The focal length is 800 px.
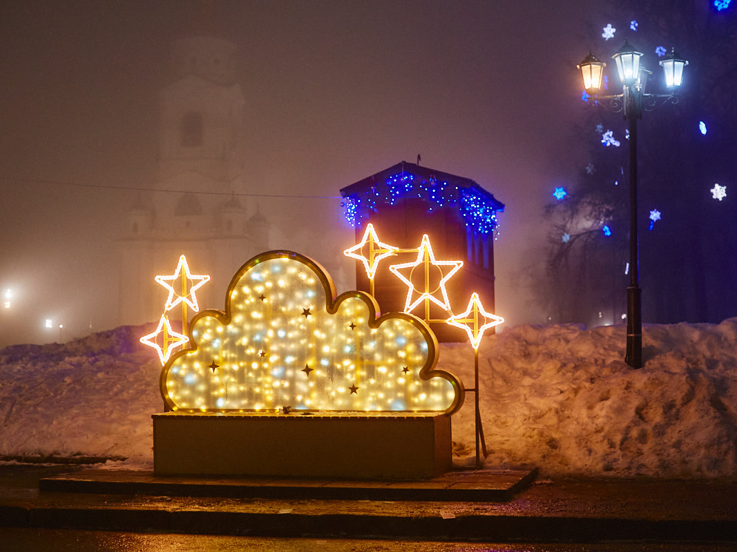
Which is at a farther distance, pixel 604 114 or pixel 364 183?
pixel 604 114

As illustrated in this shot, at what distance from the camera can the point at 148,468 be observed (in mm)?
12293

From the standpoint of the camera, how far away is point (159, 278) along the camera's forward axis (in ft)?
43.4

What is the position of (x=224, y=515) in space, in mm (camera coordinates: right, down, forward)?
(-1719, 2851, 9539)

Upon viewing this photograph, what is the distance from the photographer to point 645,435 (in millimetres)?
11674

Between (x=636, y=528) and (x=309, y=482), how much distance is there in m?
4.43

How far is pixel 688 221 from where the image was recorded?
27752 mm

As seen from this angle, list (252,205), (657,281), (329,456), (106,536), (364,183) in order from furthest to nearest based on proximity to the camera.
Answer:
(252,205), (657,281), (364,183), (329,456), (106,536)

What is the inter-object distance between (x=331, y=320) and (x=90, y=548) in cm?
450

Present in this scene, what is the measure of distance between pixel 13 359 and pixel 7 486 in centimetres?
1282

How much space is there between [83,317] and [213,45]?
81.9 ft

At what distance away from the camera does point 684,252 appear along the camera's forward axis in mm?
28189

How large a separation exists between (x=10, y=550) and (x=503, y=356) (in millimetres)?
10475

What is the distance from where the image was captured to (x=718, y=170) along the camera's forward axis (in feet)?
91.6

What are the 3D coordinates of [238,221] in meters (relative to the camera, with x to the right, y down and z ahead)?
(-10.65, -4.51, 65.68)

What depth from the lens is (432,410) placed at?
11.0 m

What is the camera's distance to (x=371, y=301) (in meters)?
11.5

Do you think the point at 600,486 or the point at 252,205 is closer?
the point at 600,486

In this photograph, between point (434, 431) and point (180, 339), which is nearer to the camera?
point (434, 431)

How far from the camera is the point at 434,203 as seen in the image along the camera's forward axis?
2003cm

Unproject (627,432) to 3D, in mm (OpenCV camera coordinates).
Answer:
(3842, 2331, 11749)

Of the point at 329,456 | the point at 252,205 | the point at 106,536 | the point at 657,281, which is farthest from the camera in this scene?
the point at 252,205

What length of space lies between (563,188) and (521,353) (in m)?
16.4
